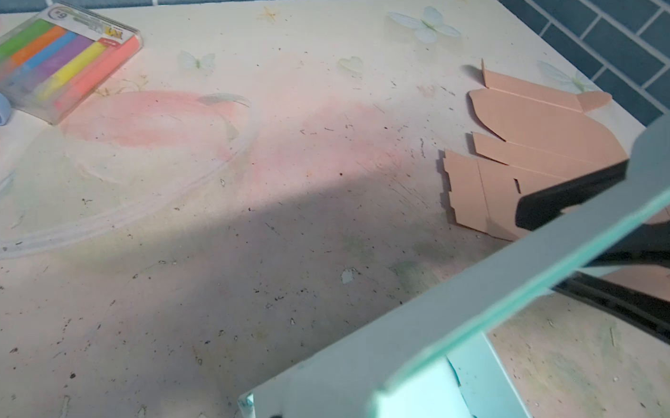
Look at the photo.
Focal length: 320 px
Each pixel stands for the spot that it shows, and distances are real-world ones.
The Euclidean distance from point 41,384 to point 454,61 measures 0.587 metres.
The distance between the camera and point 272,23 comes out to 0.459 metres.
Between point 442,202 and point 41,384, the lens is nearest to point 41,384.
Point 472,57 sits 0.547 metres from the camera.
